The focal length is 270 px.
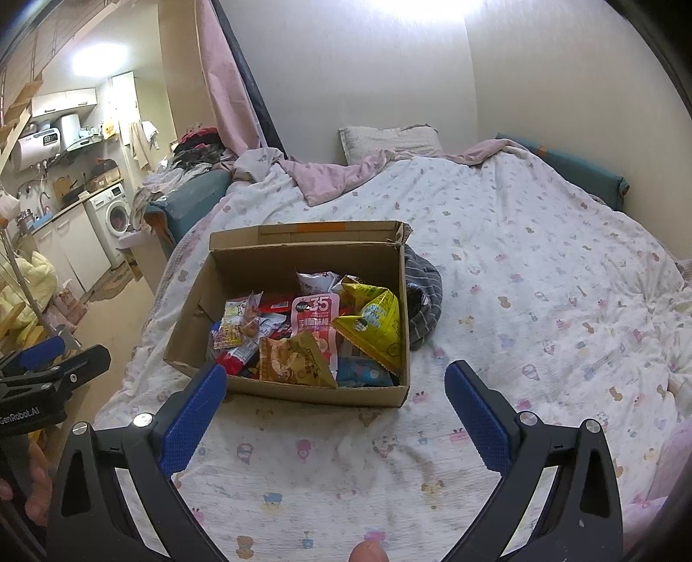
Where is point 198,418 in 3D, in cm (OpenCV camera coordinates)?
(-5.0, 4.7, 8.0)

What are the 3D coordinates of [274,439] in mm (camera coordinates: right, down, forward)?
(-70, 176, 268)

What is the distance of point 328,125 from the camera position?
146.3 centimetres

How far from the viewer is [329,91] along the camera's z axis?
52.61 inches

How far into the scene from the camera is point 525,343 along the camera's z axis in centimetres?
30.0

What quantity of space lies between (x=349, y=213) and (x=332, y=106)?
3.726 feet

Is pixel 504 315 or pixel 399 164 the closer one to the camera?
pixel 504 315

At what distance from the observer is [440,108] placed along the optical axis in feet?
4.50

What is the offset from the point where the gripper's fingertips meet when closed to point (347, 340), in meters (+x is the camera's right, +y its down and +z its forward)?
(0.012, 0.020, 0.158)

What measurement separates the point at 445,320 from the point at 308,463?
278mm

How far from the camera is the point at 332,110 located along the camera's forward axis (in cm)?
140.9

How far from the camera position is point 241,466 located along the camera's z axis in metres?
0.24

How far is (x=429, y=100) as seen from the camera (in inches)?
53.22

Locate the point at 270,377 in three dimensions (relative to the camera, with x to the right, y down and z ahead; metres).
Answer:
(-0.071, 0.097, 0.275)

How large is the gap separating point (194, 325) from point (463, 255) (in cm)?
50.2

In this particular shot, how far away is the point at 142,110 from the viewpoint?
196.4 cm

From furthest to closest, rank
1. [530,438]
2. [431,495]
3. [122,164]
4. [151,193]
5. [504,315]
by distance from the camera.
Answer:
[122,164] → [151,193] → [504,315] → [431,495] → [530,438]

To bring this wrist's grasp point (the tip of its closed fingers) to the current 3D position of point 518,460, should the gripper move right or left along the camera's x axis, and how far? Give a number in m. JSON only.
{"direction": "right", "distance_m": 0.048}

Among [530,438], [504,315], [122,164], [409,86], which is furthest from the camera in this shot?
[122,164]

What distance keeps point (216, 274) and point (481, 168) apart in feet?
3.78

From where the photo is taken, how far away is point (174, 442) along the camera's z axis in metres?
0.06

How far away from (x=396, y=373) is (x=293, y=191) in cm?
77.9

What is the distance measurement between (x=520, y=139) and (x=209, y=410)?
1.57 metres

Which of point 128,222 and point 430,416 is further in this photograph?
point 128,222

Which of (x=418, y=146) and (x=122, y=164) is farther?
(x=122, y=164)

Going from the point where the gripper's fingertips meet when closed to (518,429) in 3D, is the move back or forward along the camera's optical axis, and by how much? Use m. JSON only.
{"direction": "back", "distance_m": 0.071}

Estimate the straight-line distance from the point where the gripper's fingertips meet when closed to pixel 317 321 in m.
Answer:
0.17
